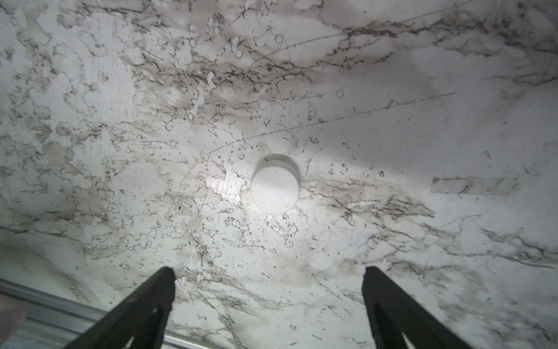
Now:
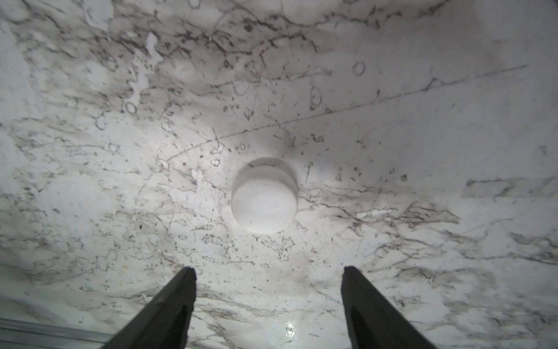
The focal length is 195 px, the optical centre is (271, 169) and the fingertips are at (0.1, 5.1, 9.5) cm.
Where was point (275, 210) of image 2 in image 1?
[282, 193]
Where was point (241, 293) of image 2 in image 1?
[252, 280]
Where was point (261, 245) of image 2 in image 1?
[271, 229]
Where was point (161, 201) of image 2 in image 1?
[198, 186]
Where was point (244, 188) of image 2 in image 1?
[260, 173]
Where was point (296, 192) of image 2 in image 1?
[299, 182]
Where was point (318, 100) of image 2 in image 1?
[313, 114]
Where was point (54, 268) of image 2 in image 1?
[105, 243]
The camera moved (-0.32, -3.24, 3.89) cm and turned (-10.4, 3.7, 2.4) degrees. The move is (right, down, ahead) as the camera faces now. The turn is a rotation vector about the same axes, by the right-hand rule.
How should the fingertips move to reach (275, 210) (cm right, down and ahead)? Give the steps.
In image 1: (282, 193)
Lens distortion: small
With the camera's turn undone = (282, 193) rotated by (10.4, -3.7, -2.4) degrees = (270, 157)
Disparity in y = 157 - 210 = -53 px
Pixels from centre = 157 - 169 = -12 px
Depth = (focal length * move down - pixels from centre * move ahead) / disparity = (195 * (-3.24) - (-12) * 3.89) / (-53) = (-631.8 - (-46.68)) / (-53) = -585.12 / (-53) = 11.0 cm
Right of the camera: about 0.2 cm
Down from the camera: about 2.1 cm
From the fingertips = (right, down, depth) - fingertips = (0.2, 2.1, 11.0) - (0.1, 5.1, 9.5) = (0.1, -3.0, 1.5) cm
Would closing now pinch that exact spot? no
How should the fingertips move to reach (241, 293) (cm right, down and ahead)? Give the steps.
In image 1: (252, 280)
Lens distortion: small
With the camera's turn undone = (252, 280) rotated by (10.4, -3.7, -2.4) degrees = (245, 239)
Disparity in y = 239 - 293 = -54 px
Pixels from centre = 239 - 169 = 70 px
Depth = (focal length * move down - pixels from centre * move ahead) / disparity = (195 * (-3.24) - 70 * 3.89) / (-54) = (-631.8 - 272.3) / (-54) = -904.1 / (-54) = 16.7 cm
Right of the camera: about -2.5 cm
Down from the camera: about 9.9 cm
From the fingertips = (right, down, depth) - fingertips = (-2.5, 9.9, 16.7) - (0.1, 5.1, 9.5) = (-2.6, 4.8, 7.2) cm
Would closing now pinch that exact spot? no
